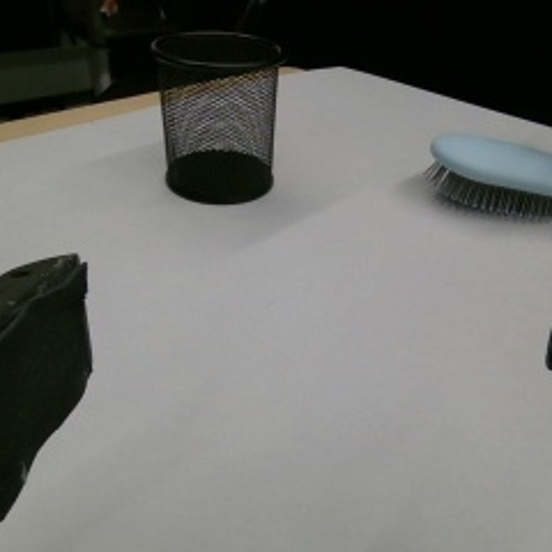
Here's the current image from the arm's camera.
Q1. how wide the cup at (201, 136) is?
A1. 7.6 cm

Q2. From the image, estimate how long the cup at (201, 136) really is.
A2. 12.7 cm

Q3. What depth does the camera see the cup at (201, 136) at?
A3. 33.2 cm

